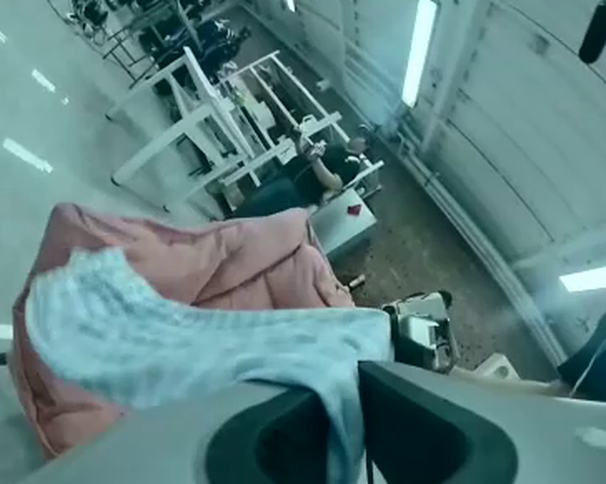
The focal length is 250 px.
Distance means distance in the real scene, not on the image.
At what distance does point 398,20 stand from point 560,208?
8.498 feet

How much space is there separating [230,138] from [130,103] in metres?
1.403

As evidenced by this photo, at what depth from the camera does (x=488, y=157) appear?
215.8 centimetres

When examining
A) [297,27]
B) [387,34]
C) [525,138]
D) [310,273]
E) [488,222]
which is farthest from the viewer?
[297,27]

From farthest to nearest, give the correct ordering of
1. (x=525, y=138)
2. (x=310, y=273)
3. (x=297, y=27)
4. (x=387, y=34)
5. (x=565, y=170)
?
(x=297, y=27)
(x=387, y=34)
(x=525, y=138)
(x=565, y=170)
(x=310, y=273)

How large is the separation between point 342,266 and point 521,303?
236.6cm

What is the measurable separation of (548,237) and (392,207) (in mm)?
1983

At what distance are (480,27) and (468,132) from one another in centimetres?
115.4

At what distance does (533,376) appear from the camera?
2.238m

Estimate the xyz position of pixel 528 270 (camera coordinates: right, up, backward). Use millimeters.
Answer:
(2788, -376, -2367)

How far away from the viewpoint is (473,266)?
2820 millimetres

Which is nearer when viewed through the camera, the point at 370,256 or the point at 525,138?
the point at 525,138

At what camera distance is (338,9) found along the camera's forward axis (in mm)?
2568

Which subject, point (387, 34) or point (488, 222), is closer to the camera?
point (387, 34)

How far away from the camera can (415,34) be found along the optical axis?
63.65 inches

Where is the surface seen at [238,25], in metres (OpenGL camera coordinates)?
(-1.561, 4.631, -4.434)

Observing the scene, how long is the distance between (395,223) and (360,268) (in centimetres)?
78.3

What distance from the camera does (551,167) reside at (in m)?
1.462

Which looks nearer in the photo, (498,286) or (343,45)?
(498,286)

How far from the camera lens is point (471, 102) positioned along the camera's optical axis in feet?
6.363

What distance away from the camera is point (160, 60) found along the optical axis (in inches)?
96.44

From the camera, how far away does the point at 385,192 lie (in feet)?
11.029

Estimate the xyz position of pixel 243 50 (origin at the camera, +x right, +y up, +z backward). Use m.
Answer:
(-1.257, 3.650, -4.157)
